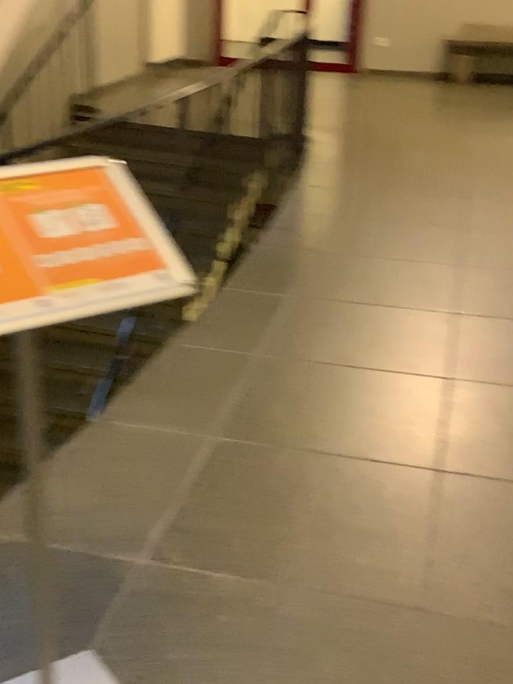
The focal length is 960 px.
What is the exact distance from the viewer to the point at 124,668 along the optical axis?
79.0 inches

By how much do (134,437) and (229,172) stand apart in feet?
6.79

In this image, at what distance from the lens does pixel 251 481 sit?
2.74 metres

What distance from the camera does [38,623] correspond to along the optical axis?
212cm

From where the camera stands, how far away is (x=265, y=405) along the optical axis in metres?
3.18

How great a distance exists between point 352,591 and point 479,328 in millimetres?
1850

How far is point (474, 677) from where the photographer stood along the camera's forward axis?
203 centimetres

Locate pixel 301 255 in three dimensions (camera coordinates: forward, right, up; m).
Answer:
(4.65, 0.22, 0.42)

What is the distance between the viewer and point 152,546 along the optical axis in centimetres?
242

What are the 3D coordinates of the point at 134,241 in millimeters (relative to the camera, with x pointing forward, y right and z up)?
(1518, -194, 159)

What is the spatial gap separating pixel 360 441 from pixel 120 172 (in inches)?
62.7

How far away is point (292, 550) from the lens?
2441mm

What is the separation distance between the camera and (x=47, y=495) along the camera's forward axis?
2604 millimetres

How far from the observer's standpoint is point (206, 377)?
11.0ft

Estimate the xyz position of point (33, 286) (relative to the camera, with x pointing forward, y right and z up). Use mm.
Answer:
(1392, -324, 80)
